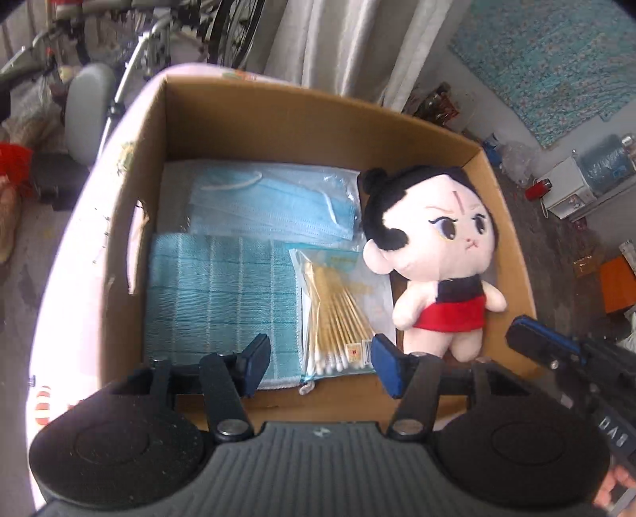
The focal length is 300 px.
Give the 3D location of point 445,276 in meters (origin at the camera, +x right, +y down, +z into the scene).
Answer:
(0.116, 0.010, 0.256)

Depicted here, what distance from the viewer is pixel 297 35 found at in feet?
2.33

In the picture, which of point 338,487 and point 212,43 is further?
point 212,43

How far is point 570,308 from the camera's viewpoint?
1193 mm

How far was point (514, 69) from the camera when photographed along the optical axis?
945 mm

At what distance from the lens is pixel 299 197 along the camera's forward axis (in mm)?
310

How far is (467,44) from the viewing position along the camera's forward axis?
3.134 ft

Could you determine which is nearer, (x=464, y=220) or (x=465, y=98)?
(x=464, y=220)

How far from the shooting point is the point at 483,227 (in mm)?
263

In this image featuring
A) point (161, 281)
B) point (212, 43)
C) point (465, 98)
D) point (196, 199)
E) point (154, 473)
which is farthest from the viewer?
point (465, 98)

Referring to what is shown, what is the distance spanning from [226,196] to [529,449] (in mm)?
303

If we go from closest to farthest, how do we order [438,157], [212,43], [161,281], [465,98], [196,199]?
[161,281], [196,199], [438,157], [212,43], [465,98]

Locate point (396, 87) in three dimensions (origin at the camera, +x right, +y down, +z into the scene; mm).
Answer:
(230, -529, 738)

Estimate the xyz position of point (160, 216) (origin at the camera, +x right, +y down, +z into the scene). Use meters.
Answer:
(-0.158, -0.050, 0.260)

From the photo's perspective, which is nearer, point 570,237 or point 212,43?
point 212,43

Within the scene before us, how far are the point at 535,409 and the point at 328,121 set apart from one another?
11.61 inches

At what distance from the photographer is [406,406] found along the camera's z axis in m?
0.07

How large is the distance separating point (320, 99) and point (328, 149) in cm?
7.1

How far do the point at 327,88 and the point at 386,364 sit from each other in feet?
2.94

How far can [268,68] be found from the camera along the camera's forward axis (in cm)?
99.1

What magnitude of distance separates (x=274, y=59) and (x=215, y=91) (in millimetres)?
919

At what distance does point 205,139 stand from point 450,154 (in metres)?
0.29

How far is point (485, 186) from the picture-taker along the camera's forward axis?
319 millimetres
